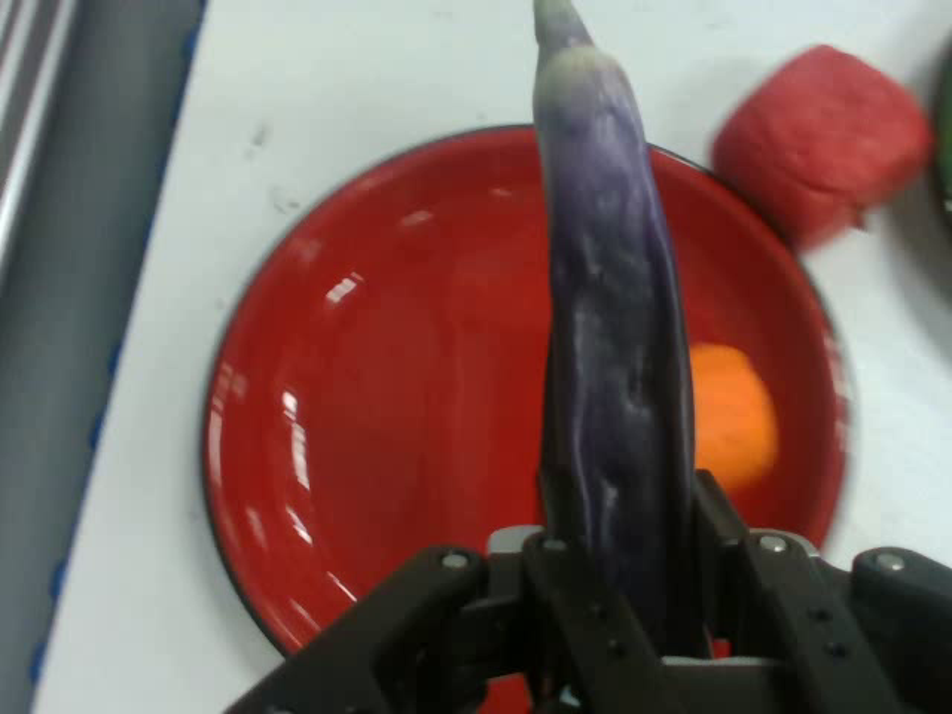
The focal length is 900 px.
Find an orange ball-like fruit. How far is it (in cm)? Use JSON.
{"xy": [737, 417], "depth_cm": 31.0}
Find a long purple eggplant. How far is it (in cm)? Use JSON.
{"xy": [609, 341], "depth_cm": 16.6}
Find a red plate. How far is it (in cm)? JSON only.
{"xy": [387, 433], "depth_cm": 35.2}
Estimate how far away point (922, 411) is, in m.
0.344
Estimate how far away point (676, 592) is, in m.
0.159
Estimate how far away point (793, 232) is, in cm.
34.7
